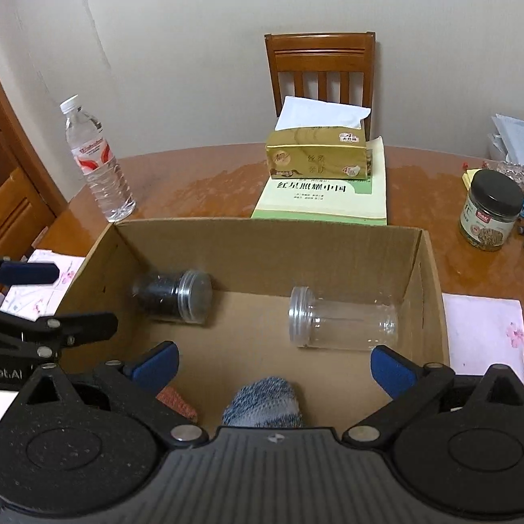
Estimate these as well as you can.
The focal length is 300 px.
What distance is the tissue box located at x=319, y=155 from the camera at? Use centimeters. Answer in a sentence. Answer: In camera coordinates, the tissue box located at x=319, y=155 has a depth of 35.9 centimeters.
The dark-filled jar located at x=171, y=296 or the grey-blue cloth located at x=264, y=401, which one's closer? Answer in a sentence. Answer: Out of the grey-blue cloth located at x=264, y=401 and the dark-filled jar located at x=171, y=296, closest to the camera is the grey-blue cloth.
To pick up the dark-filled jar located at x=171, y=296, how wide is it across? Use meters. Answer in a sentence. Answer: The span of the dark-filled jar located at x=171, y=296 from edge to edge is 0.049 meters.
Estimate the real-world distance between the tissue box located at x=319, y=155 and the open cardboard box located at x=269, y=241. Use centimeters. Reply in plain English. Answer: Straight-line distance, the tissue box located at x=319, y=155 to the open cardboard box located at x=269, y=241: 18.0 centimeters.
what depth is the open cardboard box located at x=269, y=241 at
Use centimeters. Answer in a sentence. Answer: In camera coordinates, the open cardboard box located at x=269, y=241 has a depth of 24.6 centimeters.
